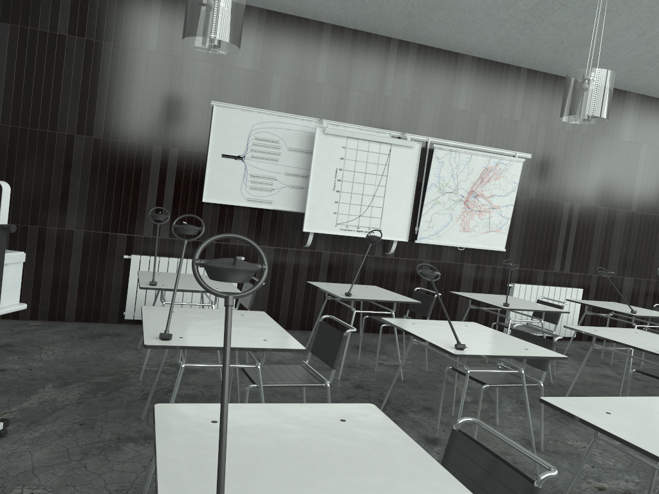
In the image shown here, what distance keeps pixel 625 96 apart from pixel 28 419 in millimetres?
7410

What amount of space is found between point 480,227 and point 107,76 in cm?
427

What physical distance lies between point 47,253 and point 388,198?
3381 millimetres

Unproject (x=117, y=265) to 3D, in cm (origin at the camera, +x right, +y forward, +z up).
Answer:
(-204, 548, -18)

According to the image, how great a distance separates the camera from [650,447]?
177cm

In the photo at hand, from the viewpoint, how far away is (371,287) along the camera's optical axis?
528 cm

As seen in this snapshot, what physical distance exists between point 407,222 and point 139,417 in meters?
3.71

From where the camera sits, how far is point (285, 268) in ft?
19.8

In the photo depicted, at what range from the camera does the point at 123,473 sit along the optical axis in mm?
2607

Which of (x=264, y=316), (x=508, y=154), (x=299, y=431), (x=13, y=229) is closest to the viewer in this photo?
(x=299, y=431)

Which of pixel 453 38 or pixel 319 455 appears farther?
pixel 453 38

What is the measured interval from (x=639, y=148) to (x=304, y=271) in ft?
15.5

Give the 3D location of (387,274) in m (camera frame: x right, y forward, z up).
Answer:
(0.65, 6.41, -0.31)

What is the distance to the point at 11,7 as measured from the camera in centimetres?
505

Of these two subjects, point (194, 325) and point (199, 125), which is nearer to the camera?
point (194, 325)

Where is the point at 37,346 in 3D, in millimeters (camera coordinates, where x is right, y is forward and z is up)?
(-2298, 4483, -781)

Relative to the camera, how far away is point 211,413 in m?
1.65

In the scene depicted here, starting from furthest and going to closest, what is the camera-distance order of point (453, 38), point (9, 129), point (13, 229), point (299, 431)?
point (453, 38) > point (9, 129) > point (13, 229) > point (299, 431)

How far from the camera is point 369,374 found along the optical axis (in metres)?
4.73

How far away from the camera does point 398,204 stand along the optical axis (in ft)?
20.1

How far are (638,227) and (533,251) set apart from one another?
1677 millimetres

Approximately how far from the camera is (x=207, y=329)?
2.76 meters

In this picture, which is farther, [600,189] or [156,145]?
[600,189]
